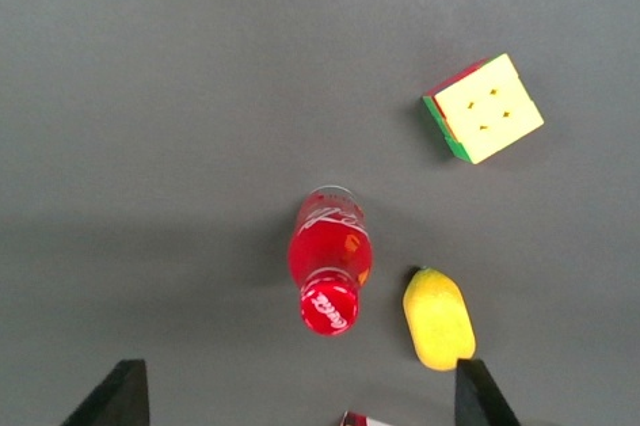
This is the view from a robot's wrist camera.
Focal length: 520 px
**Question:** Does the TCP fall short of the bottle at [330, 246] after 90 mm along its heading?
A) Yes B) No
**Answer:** A)

